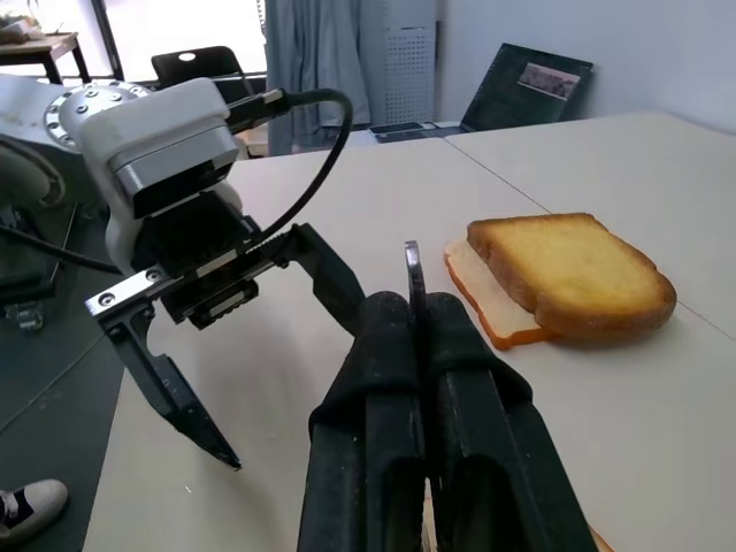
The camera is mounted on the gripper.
Operator: Find the distance between pixel (651, 246) and the camera. Reply in plain English.
Robot: Estimated at 0.402 meters.
Operator: What is the true 3D distance from pixel (572, 265) to pixel (163, 462)? Reply in plain English.
Robot: approx 0.292 meters
Operator: Checking: how far is pixel (163, 462) from my camera right now? Reply in plain English.
Robot: Somewhere near 0.238 meters.
Operator: So how far is pixel (535, 246) from pixel (137, 520)? Reply in plain English.
Robot: 0.309 meters
Operator: What's the distance from my viewpoint to pixel (535, 246)? Reply in plain English.
Robot: Looks like 0.348 meters.
Operator: Can you tell how far pixel (196, 472) is from the camera? Reply in plain English.
Robot: That's 0.233 meters.
Operator: If I'm looking through this camera, how far away is pixel (137, 520)? Reply in plain English.
Robot: Looks like 0.213 meters.
Operator: Does pixel (572, 265) lie beyond 0.2 meters of the camera? Reply YES or NO.
Robot: YES
